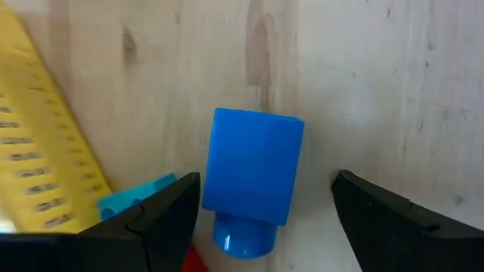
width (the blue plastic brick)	31 millimeters.
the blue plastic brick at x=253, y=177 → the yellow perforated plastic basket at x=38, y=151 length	92 millimeters.
